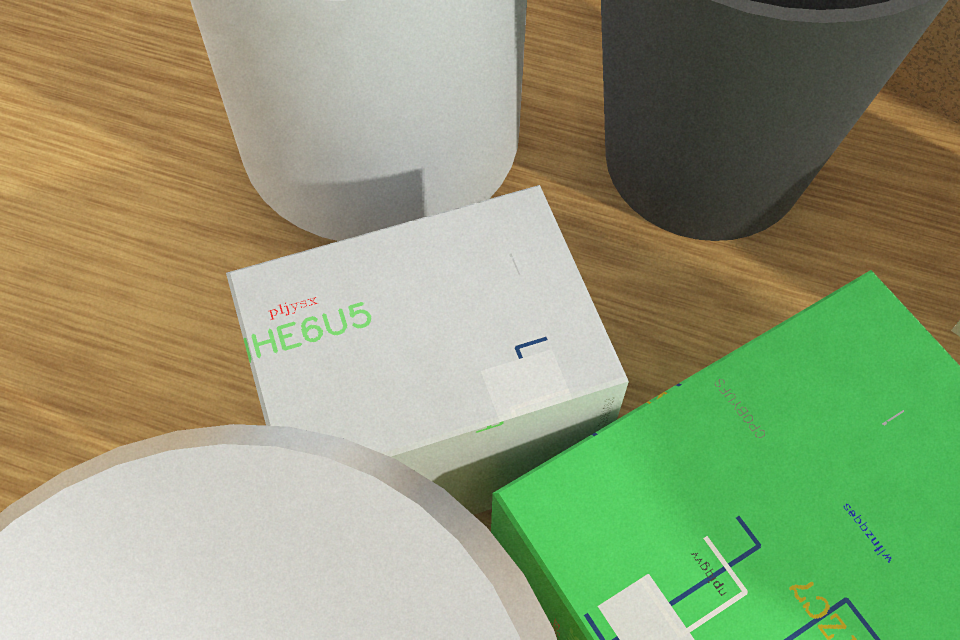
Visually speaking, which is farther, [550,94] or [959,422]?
[550,94]

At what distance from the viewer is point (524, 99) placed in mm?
277

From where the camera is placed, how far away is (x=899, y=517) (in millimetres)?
183

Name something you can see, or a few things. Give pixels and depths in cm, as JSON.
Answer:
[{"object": "box", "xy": [436, 344], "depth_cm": 18.7}]

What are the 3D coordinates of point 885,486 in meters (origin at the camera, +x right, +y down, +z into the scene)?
(0.073, 0.030, 0.186)

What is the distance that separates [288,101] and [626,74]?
0.070m

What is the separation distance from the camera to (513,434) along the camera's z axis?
0.618 ft

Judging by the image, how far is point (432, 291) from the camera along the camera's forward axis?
193 millimetres

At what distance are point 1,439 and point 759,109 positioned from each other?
6.96 inches

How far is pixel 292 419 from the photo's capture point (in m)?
0.180

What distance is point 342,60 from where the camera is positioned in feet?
0.631

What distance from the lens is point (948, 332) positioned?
244 millimetres

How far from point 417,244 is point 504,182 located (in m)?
0.072

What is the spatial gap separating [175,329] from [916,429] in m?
0.162

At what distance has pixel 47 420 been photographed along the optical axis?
0.232m

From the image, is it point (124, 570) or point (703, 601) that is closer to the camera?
point (124, 570)

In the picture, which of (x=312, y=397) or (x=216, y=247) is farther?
(x=216, y=247)

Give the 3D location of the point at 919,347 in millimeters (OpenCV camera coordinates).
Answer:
(85, 5, 199)
